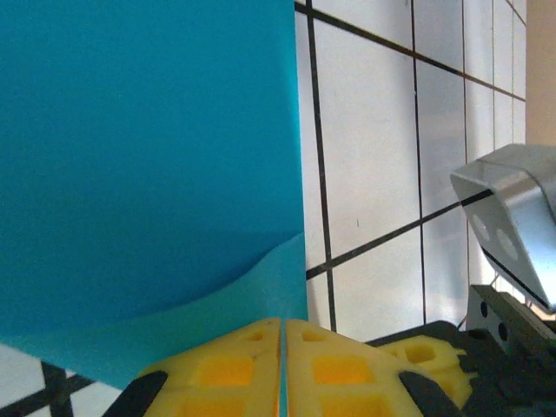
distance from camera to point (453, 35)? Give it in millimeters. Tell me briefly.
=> The depth is 250 mm.
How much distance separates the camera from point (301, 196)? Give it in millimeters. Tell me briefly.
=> I'd say 129 mm.
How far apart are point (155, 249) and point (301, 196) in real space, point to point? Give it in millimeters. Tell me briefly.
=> Estimated: 60 mm.
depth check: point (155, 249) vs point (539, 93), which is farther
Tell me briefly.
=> Point (539, 93) is farther.
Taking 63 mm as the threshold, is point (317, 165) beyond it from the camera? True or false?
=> true
